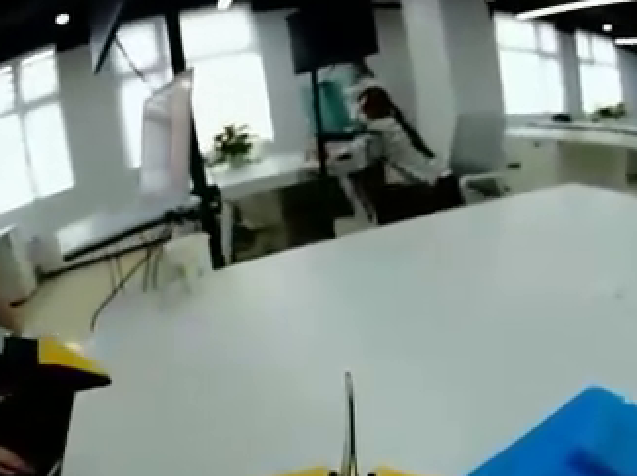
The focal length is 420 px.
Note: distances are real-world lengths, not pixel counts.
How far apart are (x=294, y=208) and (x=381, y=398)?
2508 millimetres

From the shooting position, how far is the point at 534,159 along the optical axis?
9.772 ft

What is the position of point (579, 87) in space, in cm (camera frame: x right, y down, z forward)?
(382.4, -236.6, 502.6)

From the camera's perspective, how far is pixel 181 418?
1.042 feet

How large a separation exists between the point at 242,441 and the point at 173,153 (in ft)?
1.920

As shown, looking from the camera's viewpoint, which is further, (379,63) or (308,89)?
(379,63)

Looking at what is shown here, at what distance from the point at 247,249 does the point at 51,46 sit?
3530 mm

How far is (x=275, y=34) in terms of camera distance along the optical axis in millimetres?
4353

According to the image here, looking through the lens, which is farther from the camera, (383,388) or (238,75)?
(238,75)

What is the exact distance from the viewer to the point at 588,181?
113.70 inches

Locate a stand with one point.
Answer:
[208,220]

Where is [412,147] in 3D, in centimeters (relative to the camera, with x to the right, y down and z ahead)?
(50.8, -49.9, 219.5)

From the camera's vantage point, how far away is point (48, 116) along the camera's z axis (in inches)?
143.64

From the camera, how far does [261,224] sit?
3152mm

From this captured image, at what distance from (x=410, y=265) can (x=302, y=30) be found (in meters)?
1.630

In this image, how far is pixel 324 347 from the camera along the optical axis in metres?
0.399

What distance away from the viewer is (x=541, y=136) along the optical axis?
285.2cm

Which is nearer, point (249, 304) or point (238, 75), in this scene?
point (249, 304)
